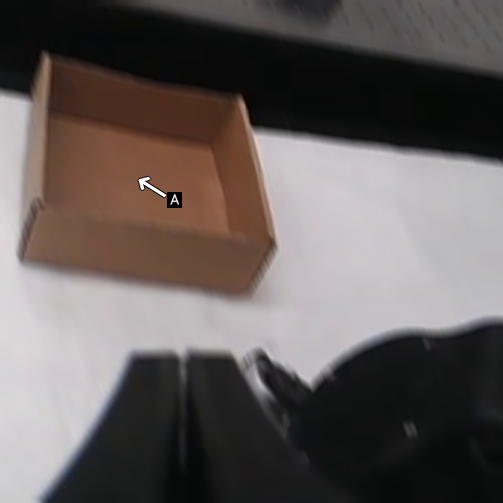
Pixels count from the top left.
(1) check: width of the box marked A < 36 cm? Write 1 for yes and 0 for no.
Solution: 1
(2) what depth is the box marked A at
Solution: 64.7 cm
